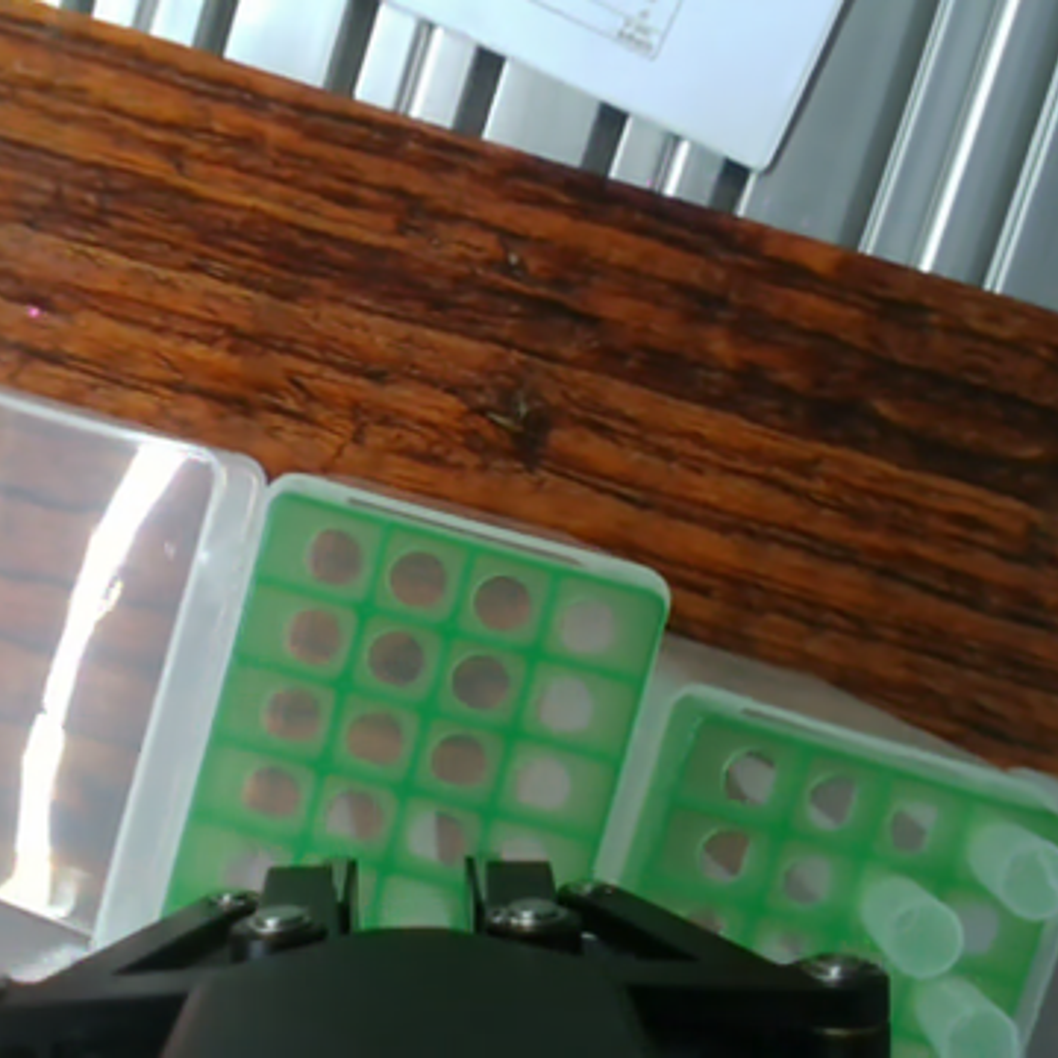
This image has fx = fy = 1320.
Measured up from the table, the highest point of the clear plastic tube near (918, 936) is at 15.3 cm.
